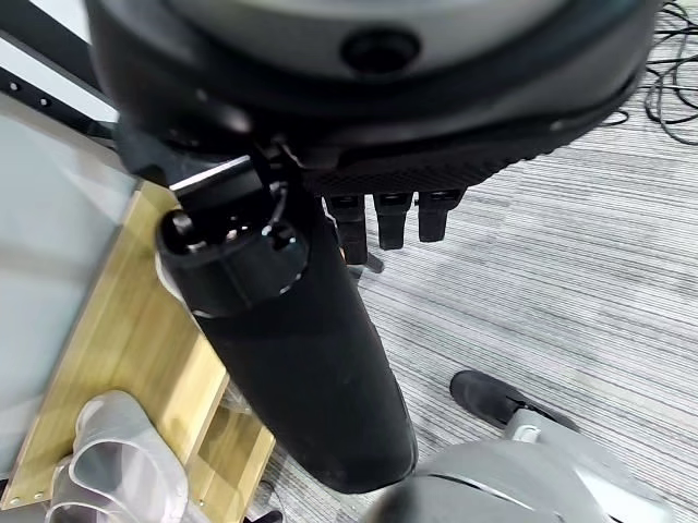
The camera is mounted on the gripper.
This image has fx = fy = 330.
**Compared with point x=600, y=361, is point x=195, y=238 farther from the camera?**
Nope.

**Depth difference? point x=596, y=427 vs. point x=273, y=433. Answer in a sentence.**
It's 41.0cm deeper.

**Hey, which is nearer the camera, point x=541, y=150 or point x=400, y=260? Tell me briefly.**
Looks like point x=541, y=150.

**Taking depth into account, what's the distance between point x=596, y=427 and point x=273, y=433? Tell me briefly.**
Looks like 60.1cm.

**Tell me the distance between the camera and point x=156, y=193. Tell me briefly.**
Around 51.3cm.

